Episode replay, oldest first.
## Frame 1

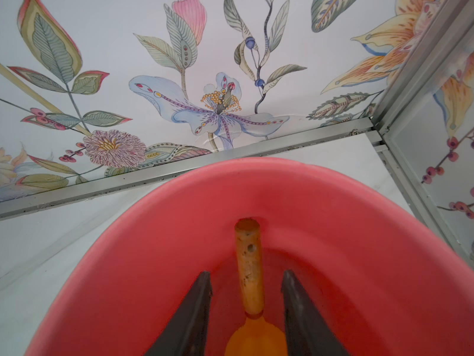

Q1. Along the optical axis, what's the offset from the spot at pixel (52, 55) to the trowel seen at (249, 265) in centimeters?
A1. -4.2 centimeters

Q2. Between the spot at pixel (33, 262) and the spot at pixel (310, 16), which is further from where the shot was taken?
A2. the spot at pixel (33, 262)

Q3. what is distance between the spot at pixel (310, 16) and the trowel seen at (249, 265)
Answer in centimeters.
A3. 24.8 centimeters

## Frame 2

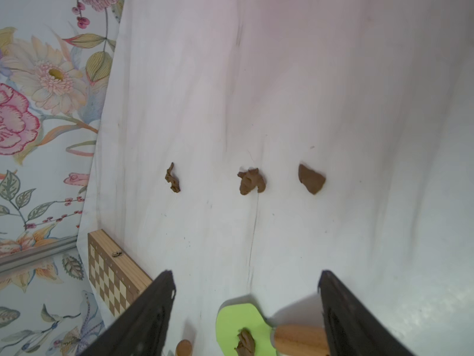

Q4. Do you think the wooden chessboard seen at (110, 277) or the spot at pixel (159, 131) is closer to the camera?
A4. the spot at pixel (159, 131)

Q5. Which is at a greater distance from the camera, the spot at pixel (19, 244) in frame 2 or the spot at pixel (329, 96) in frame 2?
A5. the spot at pixel (19, 244) in frame 2

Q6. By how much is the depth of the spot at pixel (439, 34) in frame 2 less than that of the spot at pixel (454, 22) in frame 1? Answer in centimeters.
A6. 9.9 centimeters

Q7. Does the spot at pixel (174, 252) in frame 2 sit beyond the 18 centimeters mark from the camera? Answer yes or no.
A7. yes

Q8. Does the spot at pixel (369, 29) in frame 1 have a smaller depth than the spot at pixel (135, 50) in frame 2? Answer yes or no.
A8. yes

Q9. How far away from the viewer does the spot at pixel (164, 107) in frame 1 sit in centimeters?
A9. 28.6 centimeters

